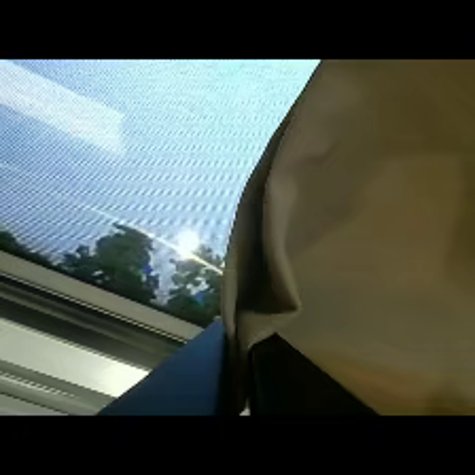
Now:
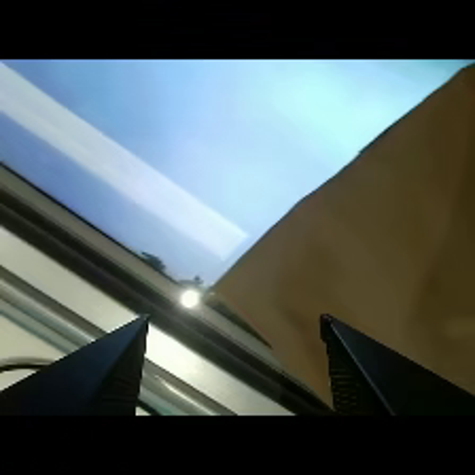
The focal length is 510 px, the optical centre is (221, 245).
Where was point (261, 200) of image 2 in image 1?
[201, 150]
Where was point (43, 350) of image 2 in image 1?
out of view
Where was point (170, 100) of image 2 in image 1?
out of view
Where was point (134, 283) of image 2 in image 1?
[47, 299]
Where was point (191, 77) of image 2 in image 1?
out of view
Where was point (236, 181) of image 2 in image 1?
[155, 126]
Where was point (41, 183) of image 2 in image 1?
out of view
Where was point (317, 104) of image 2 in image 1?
out of view
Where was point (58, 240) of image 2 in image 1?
out of view
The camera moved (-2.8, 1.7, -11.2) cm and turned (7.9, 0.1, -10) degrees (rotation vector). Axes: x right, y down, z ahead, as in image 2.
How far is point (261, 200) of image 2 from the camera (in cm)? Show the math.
Same point in image 1: (201, 150)
Lens distortion: small
Without the rotation = (201, 150) rotated by (-7.9, -0.1, 10) degrees = (211, 219)
Parallax in x = 211 - 261 = -50 px
Pixels from centre = 211 - 221 = -10 px
Depth = (focal length * move right - pixels from centre * move ahead) / parallax = (510 * (-2.8) - (-10) * (-11.2)) / (-50) = (-1428 - 112) / (-50) = -1540 / (-50) = 30.8 cm
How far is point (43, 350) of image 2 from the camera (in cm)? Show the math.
Same point in image 1: out of view, so can't triangulate
Estimated depth ~ 35.6 cm
